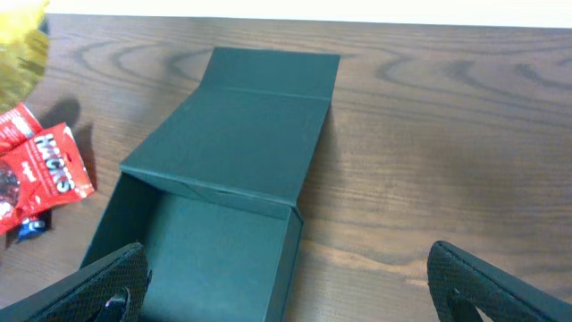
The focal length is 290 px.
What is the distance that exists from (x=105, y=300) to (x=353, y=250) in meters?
0.276

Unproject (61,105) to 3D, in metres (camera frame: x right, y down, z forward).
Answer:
(-0.367, -0.090, 0.475)

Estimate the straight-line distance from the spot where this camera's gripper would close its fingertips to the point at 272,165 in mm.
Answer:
214

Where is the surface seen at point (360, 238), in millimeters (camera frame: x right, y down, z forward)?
(85, 86, 317)

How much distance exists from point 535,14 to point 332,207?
1.171 ft

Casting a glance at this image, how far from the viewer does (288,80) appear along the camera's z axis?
16.24 inches

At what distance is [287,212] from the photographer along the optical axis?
0.290 metres

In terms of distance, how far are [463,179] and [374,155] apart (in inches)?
3.88

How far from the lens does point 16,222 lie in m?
0.369

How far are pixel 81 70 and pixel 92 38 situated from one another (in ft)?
0.233

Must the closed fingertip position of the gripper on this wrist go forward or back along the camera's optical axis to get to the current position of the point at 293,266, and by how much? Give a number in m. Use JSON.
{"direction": "forward", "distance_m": 0.216}

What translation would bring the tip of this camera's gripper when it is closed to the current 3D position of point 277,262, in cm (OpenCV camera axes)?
(-0.5, 5.4, 15.6)

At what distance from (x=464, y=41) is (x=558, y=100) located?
12.9 cm

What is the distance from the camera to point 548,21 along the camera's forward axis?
36.8cm

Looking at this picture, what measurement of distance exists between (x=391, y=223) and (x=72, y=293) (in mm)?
305

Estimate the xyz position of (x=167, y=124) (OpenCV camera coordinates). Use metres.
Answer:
(-0.151, -0.045, 0.377)

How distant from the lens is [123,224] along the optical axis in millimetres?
323

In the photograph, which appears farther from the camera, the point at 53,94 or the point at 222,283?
the point at 53,94

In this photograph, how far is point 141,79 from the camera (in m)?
0.464

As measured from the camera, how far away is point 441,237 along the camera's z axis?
303 millimetres

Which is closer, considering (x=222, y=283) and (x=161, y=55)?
(x=222, y=283)

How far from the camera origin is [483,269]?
7.2 cm

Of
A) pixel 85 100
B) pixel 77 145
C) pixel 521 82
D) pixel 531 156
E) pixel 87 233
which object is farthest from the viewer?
pixel 85 100

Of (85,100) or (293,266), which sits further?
(85,100)

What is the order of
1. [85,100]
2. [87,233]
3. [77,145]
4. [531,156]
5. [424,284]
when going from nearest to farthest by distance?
[424,284] < [531,156] < [87,233] < [77,145] < [85,100]

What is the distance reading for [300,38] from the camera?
43.8cm

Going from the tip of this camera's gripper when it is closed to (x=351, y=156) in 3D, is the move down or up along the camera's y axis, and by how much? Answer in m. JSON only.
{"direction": "up", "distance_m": 0.039}
